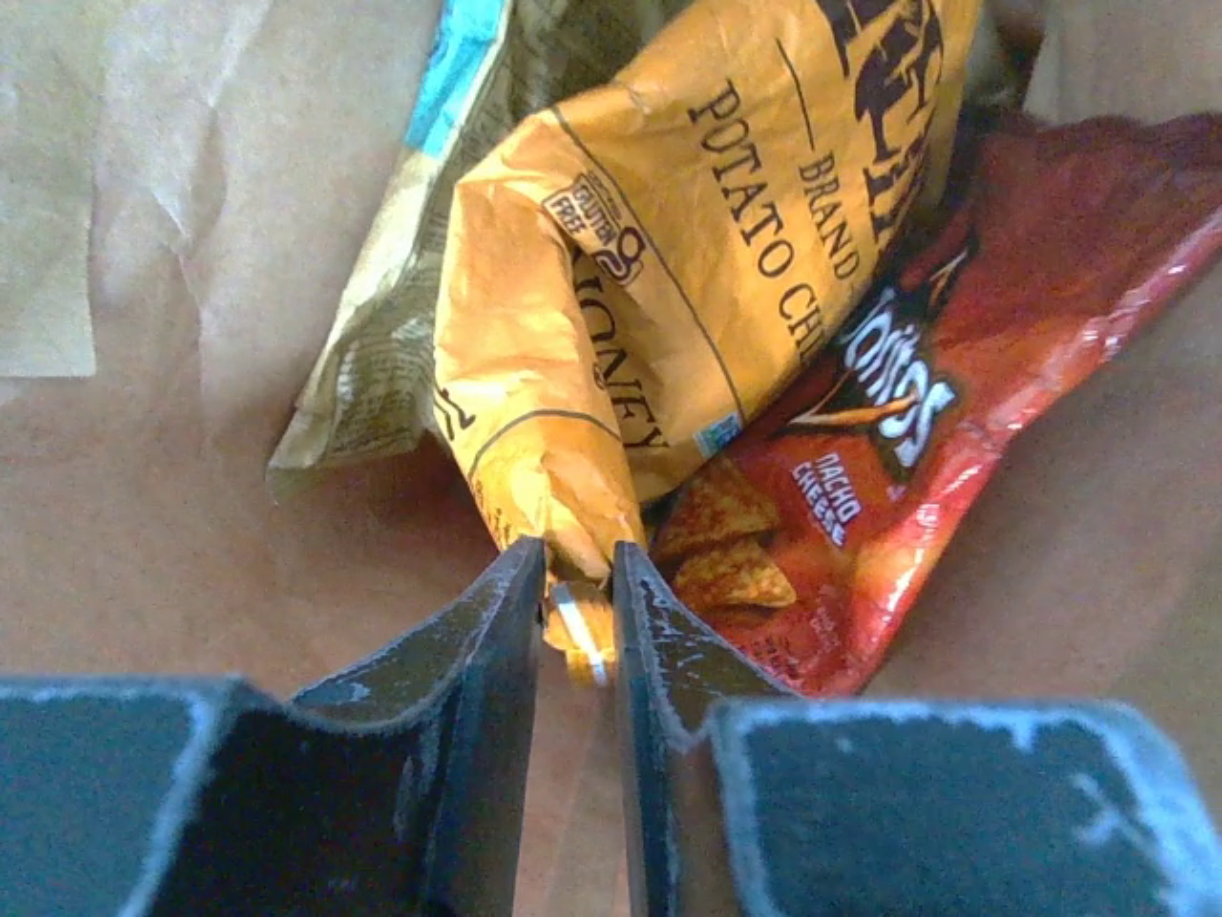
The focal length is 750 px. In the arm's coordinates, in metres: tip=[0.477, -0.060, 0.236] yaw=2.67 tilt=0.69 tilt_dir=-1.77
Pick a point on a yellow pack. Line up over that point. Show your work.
Yellow pack: pixel (663, 243)
Going straight down, the gripper lands at: (623, 546)
Offset right in the picture: about -0.005 m, ignoring height (the point only appears right of the landing spot because of the viewpoint)
Offset up in the picture: about 0.066 m
Picture right, in the arm's axes = (cos(yaw), sin(yaw)) = (cos(2.67), sin(2.67)) = (-0.891, 0.454)
Picture up, in the arm's axes = (-sin(yaw), cos(yaw)) = (-0.454, -0.891)
Move = offset right * picture right + offset up * picture up = -0.005 * (-0.891, 0.454) + 0.066 * (-0.454, -0.891) = (-0.026, -0.061) m
New position = tip + move = (0.477, -0.060) + (-0.026, -0.061) = (0.451, -0.121) m
Distance to move = sqrt((-0.026)^2 + (-0.061)^2) = 0.066 m
Lined up to begin with (within 0.02 m)? 0.066 >= 0.02, so no
